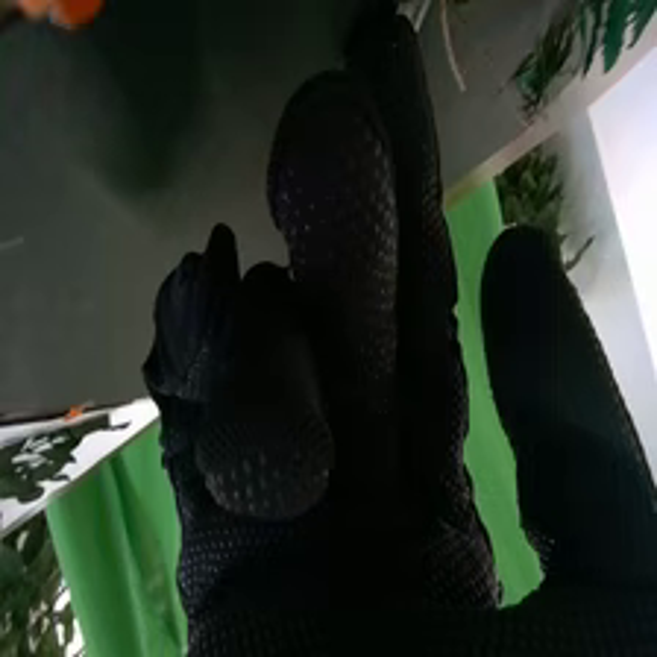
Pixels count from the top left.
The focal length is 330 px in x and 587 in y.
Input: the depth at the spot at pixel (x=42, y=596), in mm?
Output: 2113 mm
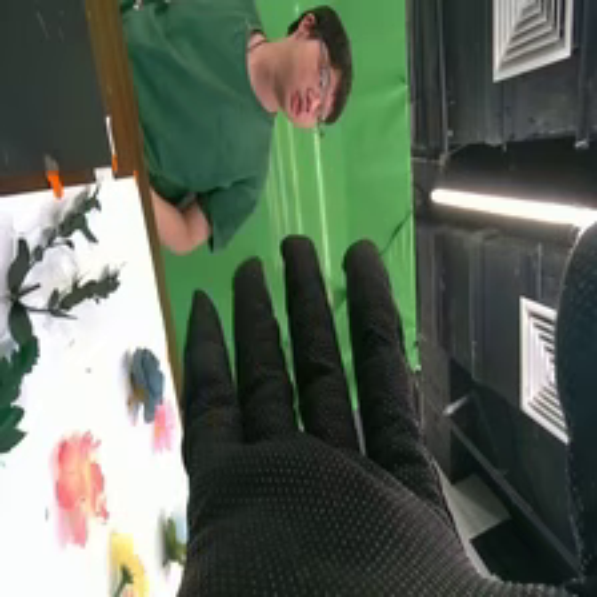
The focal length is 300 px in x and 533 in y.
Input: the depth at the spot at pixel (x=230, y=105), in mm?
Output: 840 mm
